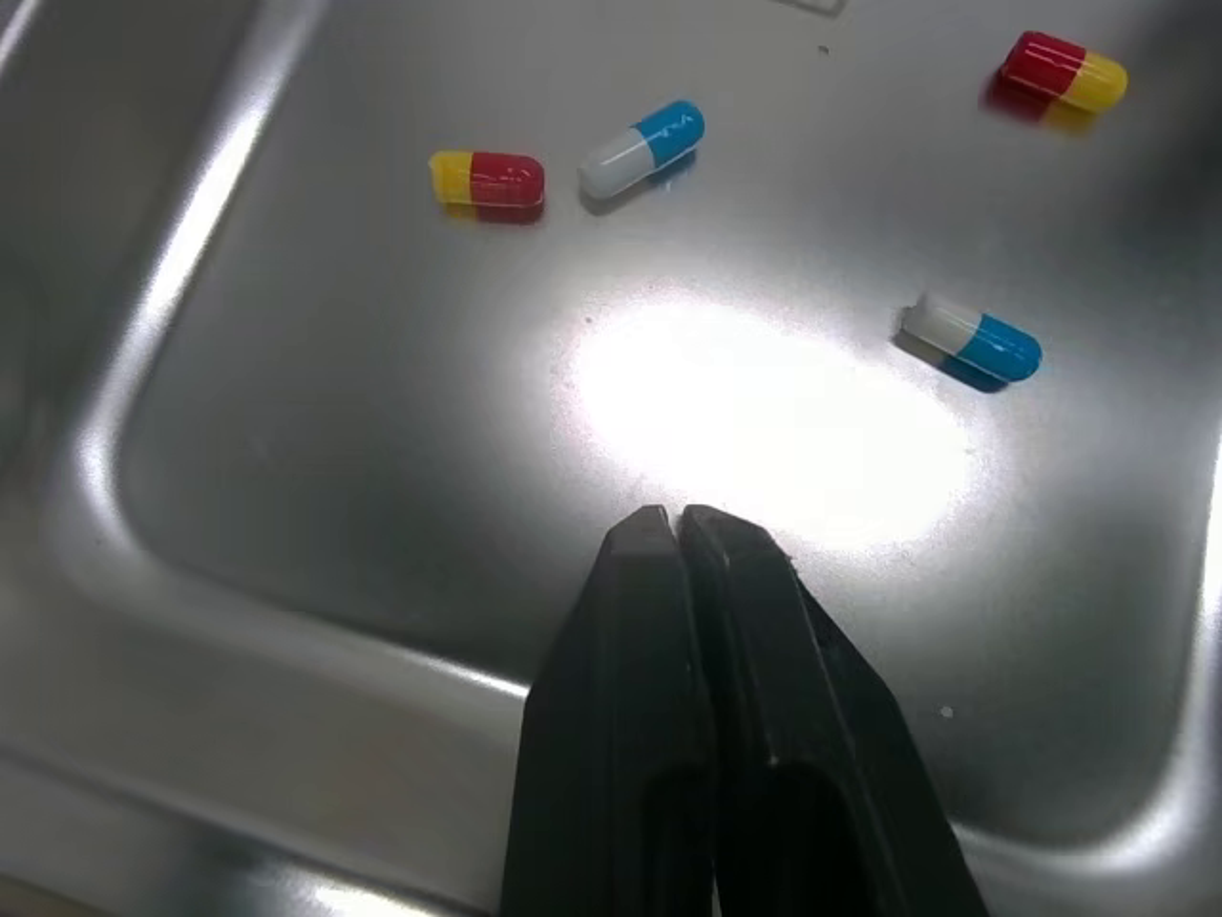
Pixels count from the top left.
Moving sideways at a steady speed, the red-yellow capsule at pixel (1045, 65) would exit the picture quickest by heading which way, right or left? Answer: right
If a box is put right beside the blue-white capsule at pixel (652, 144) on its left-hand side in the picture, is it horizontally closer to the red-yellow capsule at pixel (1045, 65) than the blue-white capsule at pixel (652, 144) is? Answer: no
